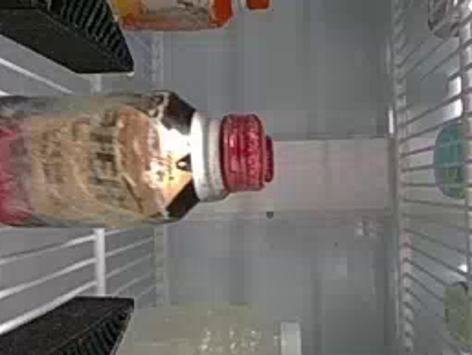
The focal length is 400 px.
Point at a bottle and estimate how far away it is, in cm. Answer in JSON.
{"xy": [112, 160], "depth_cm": 17.1}
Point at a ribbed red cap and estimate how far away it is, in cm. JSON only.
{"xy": [245, 142], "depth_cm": 19.1}
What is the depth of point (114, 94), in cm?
18.5
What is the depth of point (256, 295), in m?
0.474
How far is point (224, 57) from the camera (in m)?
0.477
